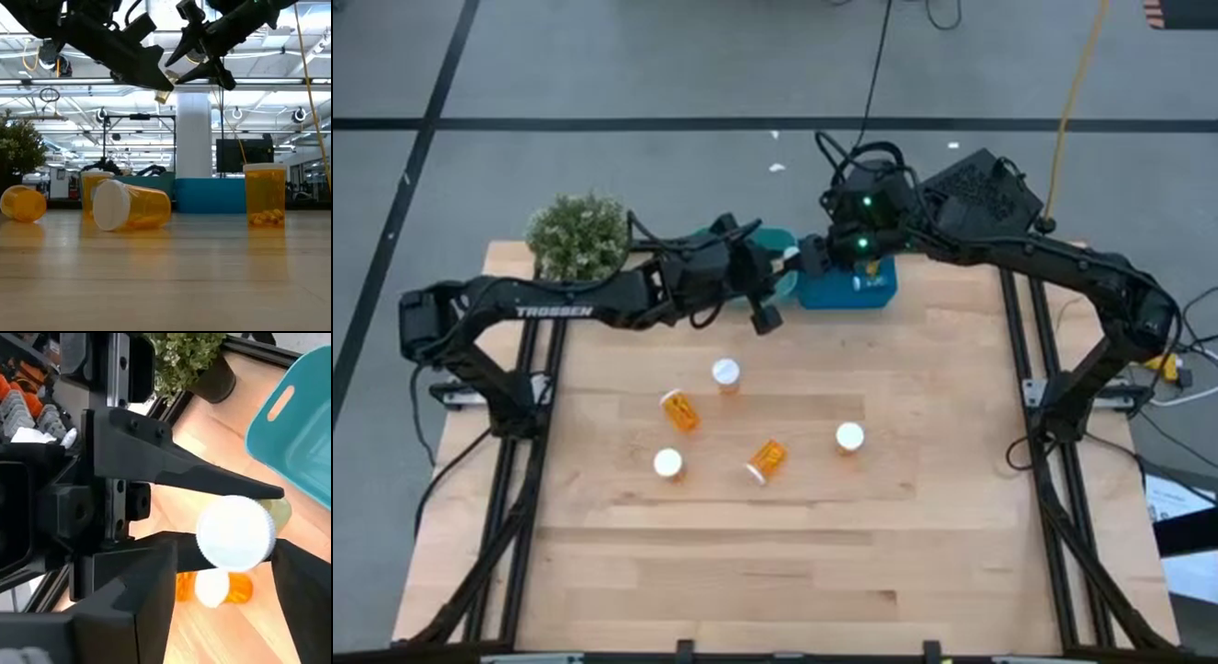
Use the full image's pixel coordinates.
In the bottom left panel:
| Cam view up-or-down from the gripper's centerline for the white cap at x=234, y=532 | up |
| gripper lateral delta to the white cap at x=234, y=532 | 0.3 centimetres to the right |
